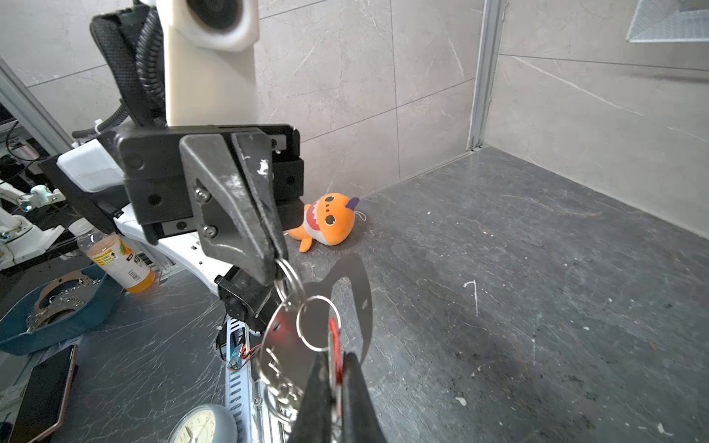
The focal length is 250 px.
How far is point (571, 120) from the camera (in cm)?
57.8
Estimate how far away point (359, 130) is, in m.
0.70
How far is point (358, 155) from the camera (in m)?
0.74
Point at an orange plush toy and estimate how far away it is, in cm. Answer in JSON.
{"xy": [328, 216], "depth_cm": 55.7}
